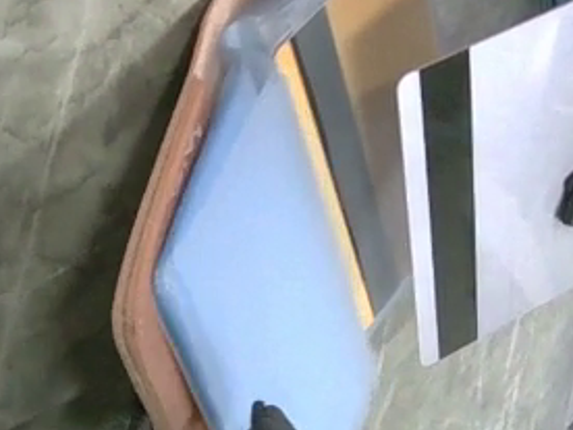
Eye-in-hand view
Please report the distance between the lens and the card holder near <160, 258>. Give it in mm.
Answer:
Roughly 139 millimeters.
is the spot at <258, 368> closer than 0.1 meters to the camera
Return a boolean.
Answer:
False
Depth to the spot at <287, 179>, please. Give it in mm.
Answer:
Roughly 178 millimeters.
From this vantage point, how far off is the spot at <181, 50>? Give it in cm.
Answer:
Roughly 17.8 centimeters.
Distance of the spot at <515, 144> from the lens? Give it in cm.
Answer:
Roughly 21.5 centimeters.
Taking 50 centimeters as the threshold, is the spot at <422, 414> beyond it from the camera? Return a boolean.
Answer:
False
